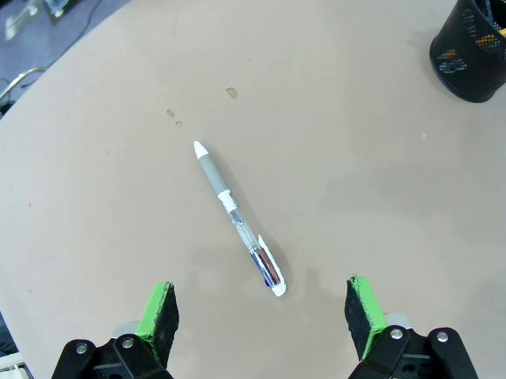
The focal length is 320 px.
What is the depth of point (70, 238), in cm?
27.0
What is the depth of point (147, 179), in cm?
26.4
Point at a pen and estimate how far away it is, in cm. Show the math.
Pixel: (238, 218)
Endpoints: (197, 141), (282, 294)
Size in pixels = √((282 − 197)² + (294 − 141)²) = 175 px
Physical size ≈ 13.9 cm
Depth = focal length × physical size / size in pixels = 320 × 13.9 / 175 = 25.4 cm
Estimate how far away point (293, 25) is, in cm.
26.2
